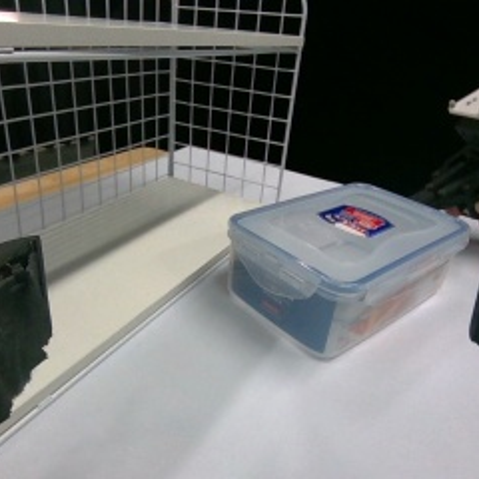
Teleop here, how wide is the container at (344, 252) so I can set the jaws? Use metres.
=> 0.198 m
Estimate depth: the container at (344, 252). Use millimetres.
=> 308 mm
